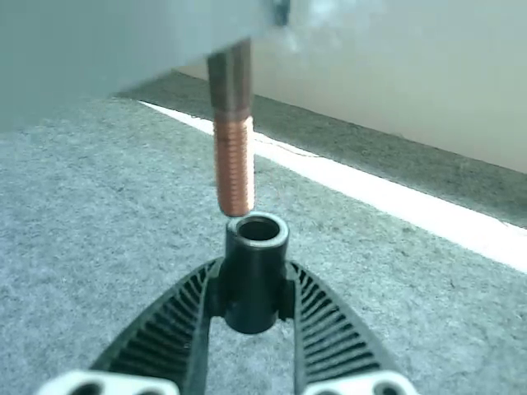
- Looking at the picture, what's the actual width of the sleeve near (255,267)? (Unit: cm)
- ~2 centimetres
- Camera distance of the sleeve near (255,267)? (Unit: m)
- ~0.11 metres
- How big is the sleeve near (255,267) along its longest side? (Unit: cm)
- ~4 centimetres
